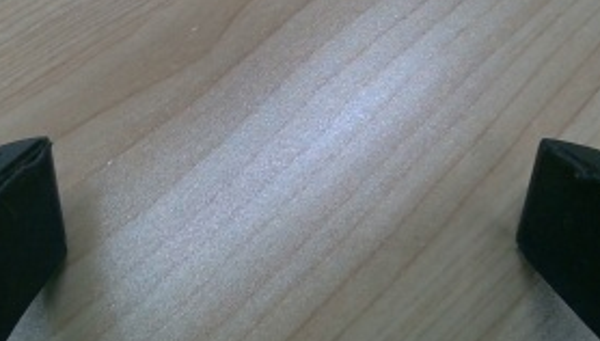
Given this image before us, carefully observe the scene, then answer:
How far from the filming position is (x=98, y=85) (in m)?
0.107

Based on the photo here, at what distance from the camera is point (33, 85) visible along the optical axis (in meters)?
0.106

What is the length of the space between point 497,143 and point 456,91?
0.015 meters

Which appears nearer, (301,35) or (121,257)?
(121,257)

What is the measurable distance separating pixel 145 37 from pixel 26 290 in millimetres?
67

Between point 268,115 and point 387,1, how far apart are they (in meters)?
0.046

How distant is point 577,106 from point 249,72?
7.9 centimetres

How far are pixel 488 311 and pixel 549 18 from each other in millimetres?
78

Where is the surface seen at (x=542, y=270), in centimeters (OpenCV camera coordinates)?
(4.5, 1.9, 9.2)

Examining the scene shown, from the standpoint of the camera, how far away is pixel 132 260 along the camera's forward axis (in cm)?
9.4

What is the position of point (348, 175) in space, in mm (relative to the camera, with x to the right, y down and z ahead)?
(10, 1, 105)

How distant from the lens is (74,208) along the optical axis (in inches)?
3.80

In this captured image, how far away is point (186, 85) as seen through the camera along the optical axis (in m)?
0.109

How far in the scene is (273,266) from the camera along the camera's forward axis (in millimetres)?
96

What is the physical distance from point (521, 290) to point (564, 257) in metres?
0.020

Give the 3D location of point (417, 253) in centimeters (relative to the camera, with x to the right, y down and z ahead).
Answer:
(2.4, 1.7, 10.0)

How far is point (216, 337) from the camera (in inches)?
3.55

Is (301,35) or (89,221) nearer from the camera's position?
(89,221)

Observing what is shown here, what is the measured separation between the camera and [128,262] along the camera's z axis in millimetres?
94

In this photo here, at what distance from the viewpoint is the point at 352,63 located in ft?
0.379
